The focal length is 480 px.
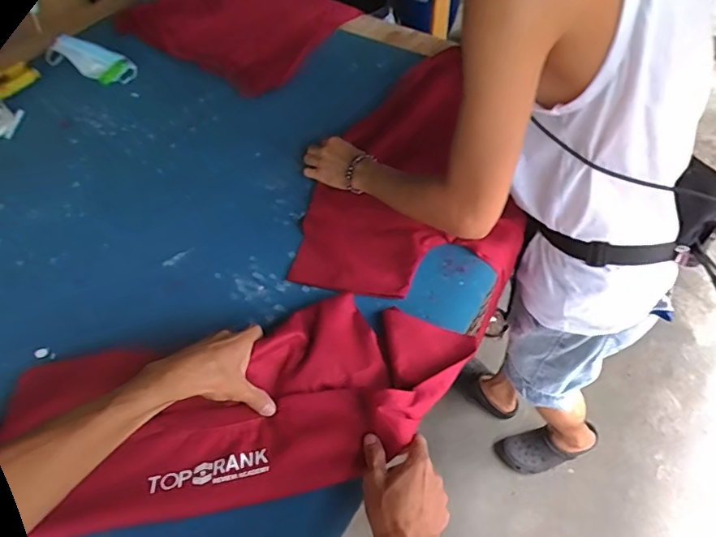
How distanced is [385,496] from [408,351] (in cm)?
19.5

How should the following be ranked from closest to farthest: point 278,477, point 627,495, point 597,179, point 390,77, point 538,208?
point 278,477 → point 597,179 → point 538,208 → point 390,77 → point 627,495

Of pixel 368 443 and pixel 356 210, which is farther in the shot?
pixel 356 210

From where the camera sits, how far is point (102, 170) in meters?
0.88

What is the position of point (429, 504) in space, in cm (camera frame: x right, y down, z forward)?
(7.1, 23.6, 48.3)

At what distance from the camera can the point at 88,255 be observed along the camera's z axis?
760 millimetres

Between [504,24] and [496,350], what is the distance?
134.6 centimetres

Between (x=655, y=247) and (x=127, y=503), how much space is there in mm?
763

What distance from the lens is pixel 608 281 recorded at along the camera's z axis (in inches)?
27.70

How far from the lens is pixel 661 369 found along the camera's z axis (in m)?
1.57

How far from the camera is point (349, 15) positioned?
1.19 meters

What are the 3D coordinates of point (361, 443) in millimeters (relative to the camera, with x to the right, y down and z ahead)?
(4, 205, 568)

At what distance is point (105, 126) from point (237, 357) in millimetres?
632

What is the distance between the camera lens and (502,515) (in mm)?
1333

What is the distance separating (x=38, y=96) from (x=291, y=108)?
51.7 centimetres

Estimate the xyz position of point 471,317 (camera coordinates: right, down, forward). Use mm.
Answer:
(160, 69, 682)

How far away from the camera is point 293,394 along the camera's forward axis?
0.60 metres

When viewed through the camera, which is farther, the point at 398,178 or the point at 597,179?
the point at 398,178

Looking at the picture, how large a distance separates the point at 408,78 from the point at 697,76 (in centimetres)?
53.0

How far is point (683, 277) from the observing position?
176.6 centimetres

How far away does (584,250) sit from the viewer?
0.69 meters

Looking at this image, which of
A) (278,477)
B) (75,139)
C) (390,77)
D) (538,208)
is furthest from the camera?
(390,77)

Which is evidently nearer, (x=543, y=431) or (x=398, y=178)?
(x=398, y=178)
